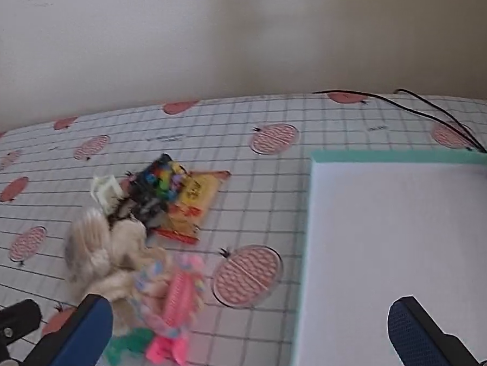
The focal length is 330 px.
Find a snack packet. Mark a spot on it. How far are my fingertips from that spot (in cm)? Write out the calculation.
Where the fingertips would meet: at (251, 291), depth ≈ 12.9 cm
Snack packet: at (186, 214), depth ≈ 35.2 cm
Ahead = object depth - fingertip depth = 35.2 - 12.9 = 22.3 cm
Right of the fingertips ≈ -6.7 cm
Down from the fingertips ≈ -2.0 cm
Straight-line distance = √(ahead² + right² + down²) = √(22.3² + (-6.7)² + (-2.0)²) = 23.4 cm
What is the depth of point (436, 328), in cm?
8.0
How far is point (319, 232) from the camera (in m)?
0.328
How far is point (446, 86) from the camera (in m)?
0.515
